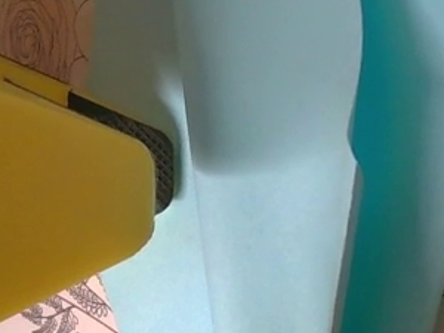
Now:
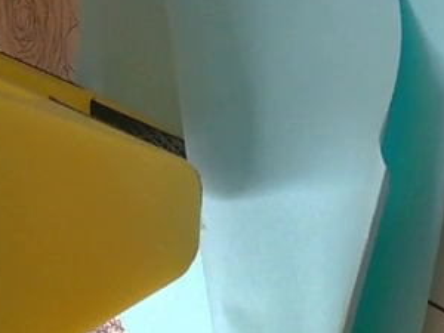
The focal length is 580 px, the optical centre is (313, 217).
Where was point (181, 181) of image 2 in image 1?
moved
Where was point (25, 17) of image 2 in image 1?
[30, 44]
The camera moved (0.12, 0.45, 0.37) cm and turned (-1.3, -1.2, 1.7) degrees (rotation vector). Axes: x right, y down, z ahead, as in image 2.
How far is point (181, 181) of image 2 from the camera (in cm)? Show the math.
Same point in image 1: it moved, so can't triangulate
Depth by eye ≈ 7.6 cm
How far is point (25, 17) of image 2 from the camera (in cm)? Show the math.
Same point in image 1: (30, 44)
Lens distortion: small
With the camera's turn undone = (30, 44) rotated by (1.3, 1.2, -1.7) degrees = (38, 40)
Disparity in y = 40 − 17 = 23 px
Pixels from centre = 40 − 217 = -177 px
Depth = (focal length × move down − pixels from centre × move ahead) / disparity = (580 × 0.45 − (-177) × 0.37) / 23 = (261 − (-65.49)) / 23 = 326.49 / 23 = 14.2 cm
